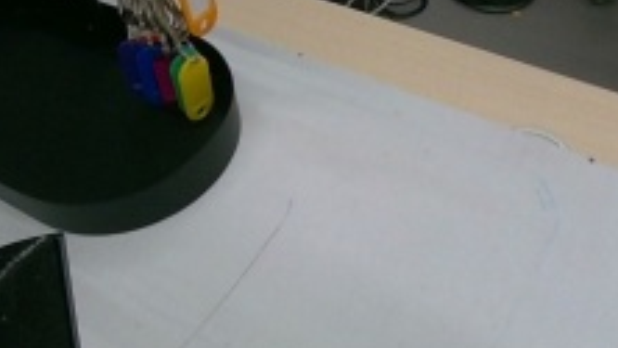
From this vantage point, how far off is the surface at x=441, y=196? Use centimeters. A rough figure will do. Don't use digits.
Answer:
thirty-four centimetres
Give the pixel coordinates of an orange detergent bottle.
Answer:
no orange detergent bottle in this image
Point to any tags.
Answer:
x=168, y=70
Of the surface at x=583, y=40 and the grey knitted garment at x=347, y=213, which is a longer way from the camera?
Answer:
no grey knitted garment in this image
Compute the depth of the surface at x=602, y=104 in camera coordinates. Use centimeters. A rough figure will do. Don't use digits.
Answer:
forty centimetres
